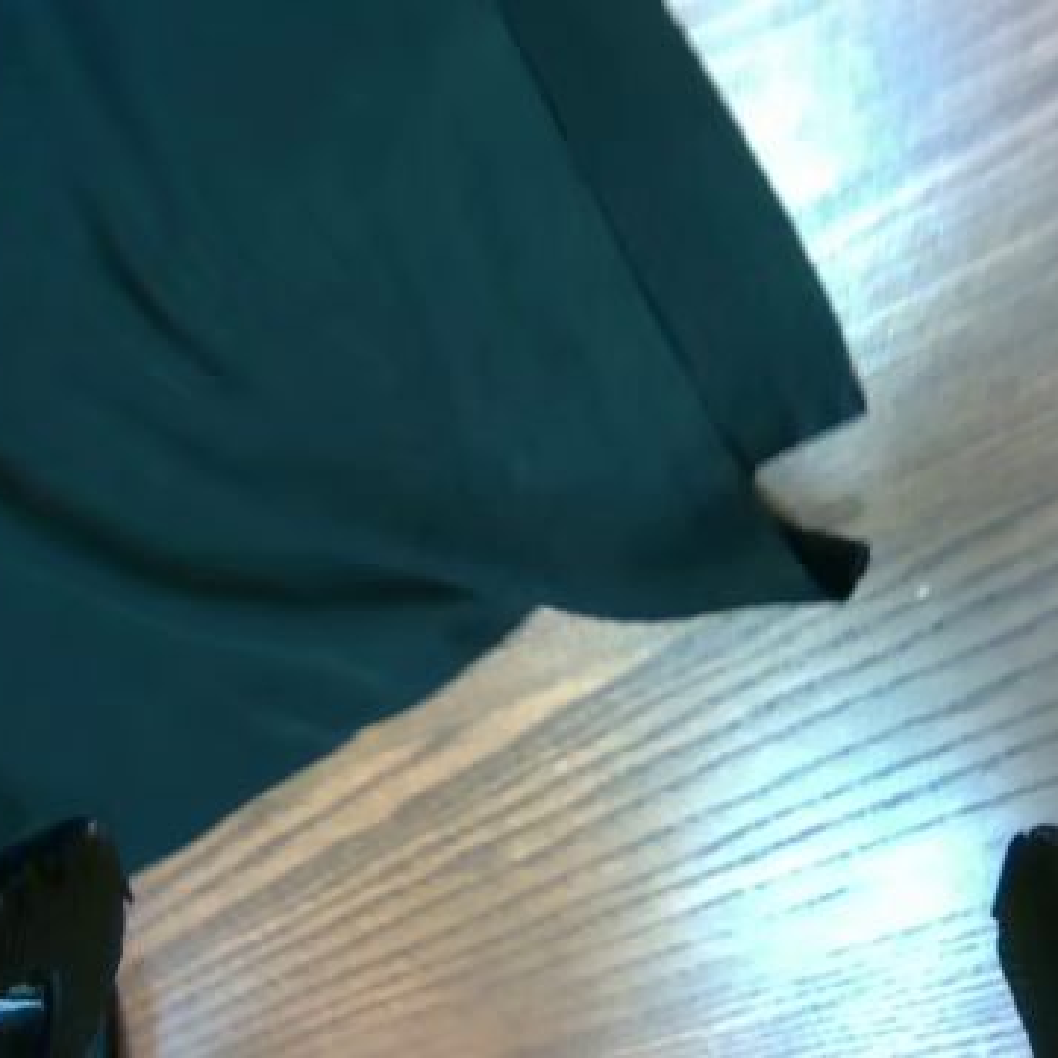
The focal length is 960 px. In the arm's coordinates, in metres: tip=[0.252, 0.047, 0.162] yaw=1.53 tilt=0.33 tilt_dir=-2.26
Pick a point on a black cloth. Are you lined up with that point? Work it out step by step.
Black cloth: at (230, 339)
Going straight down, the gripper lands at: (729, 513)
Error right in the image ≈ -0.153 m
Error up in the image ≈ 0.044 m
Image right, in the arm's axes = (cos(yaw), sin(yaw)) = (cos(1.53), sin(1.53)) = (0.041, 0.999)
Image up, in the arm's axes = (-sin(yaw), cos(yaw)) = (-0.999, 0.041)
Move = error right × image right + error up × image up = -0.153 × (0.041, 0.999) + 0.044 × (-0.999, 0.041) = (-0.050, -0.151) m
Target = tip + move = (0.252, 0.047) + (-0.050, -0.151) = (0.202, -0.104) m
Distance to move = √((-0.050)² + (-0.151)²) = 0.159 m
Lined up (within 0.02 m)? 0.159 ≥ 0.02, so no
